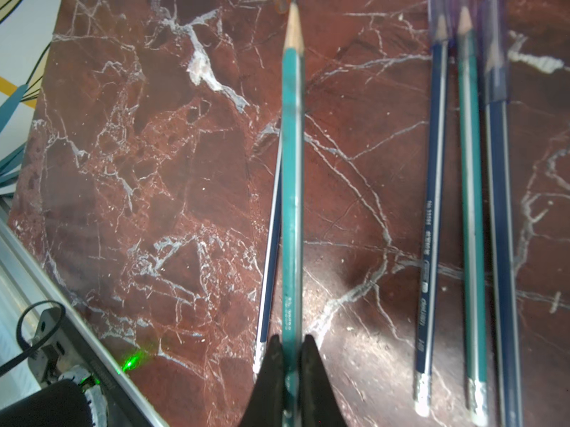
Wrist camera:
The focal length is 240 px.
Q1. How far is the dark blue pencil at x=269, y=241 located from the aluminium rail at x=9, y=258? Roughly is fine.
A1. That's roughly 37 centimeters.

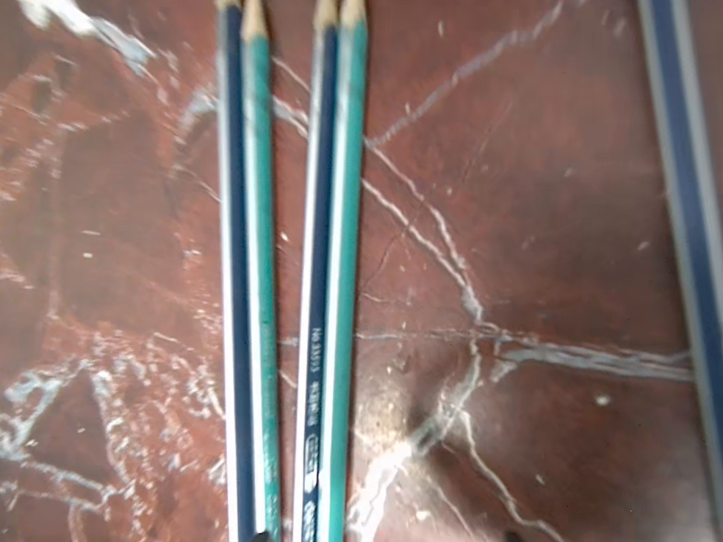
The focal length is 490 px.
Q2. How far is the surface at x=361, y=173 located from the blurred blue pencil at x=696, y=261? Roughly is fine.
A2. That's roughly 8 centimeters.

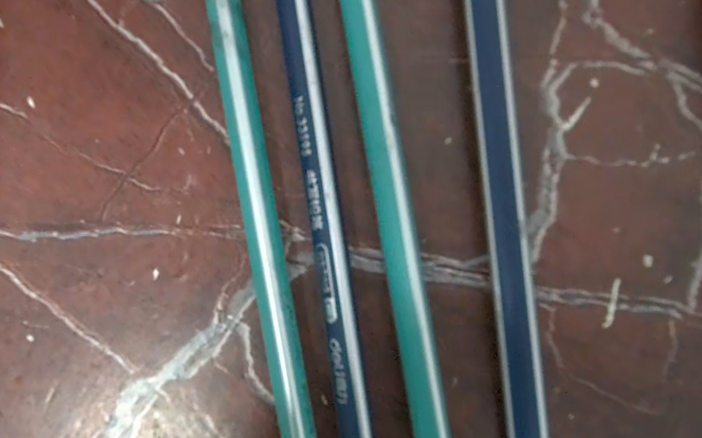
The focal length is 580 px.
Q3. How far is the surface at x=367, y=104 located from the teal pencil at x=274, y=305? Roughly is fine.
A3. That's roughly 4 centimeters.

